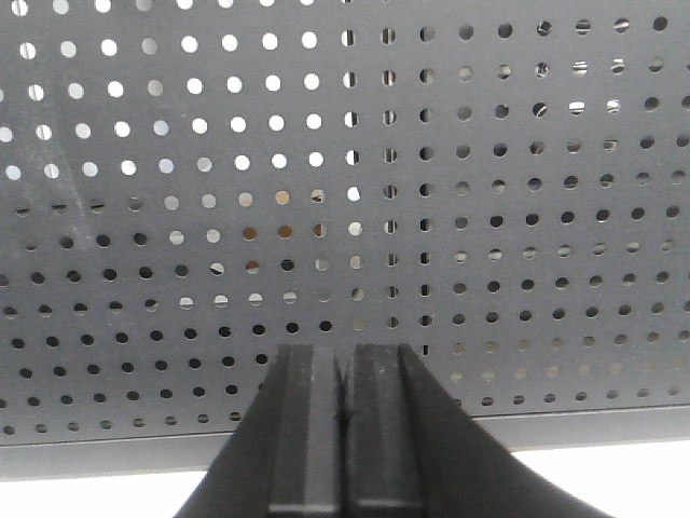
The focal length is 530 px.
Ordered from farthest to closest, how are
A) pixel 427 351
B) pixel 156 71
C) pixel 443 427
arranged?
pixel 427 351, pixel 156 71, pixel 443 427

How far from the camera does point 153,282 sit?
245 millimetres

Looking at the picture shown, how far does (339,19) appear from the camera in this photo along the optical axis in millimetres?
211

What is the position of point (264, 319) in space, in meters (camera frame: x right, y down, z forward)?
(-0.037, 0.037, 0.250)

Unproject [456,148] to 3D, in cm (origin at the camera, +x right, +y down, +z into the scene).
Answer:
(4.8, -4.0, 22.7)

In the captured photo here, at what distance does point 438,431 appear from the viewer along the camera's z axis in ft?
0.251

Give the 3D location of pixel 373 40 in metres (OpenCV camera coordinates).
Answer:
(0.012, -0.080, 0.214)

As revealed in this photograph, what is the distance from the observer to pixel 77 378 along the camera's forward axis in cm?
25.6

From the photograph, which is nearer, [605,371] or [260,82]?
[260,82]

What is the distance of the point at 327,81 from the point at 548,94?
9.1cm

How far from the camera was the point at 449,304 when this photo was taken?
0.250 meters

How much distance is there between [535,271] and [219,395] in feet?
0.532

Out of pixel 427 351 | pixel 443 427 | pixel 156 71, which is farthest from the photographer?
pixel 427 351

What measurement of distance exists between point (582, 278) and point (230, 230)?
6.42 inches

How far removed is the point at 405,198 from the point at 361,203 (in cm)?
2.0

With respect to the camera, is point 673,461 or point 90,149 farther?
point 673,461

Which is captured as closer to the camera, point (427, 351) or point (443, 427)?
point (443, 427)

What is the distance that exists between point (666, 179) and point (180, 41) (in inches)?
8.42

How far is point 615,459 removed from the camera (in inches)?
10.80

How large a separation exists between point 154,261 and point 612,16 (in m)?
0.218

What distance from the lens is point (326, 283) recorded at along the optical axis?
24.5 centimetres

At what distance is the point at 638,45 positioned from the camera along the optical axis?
0.714 ft

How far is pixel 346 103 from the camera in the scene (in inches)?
8.66
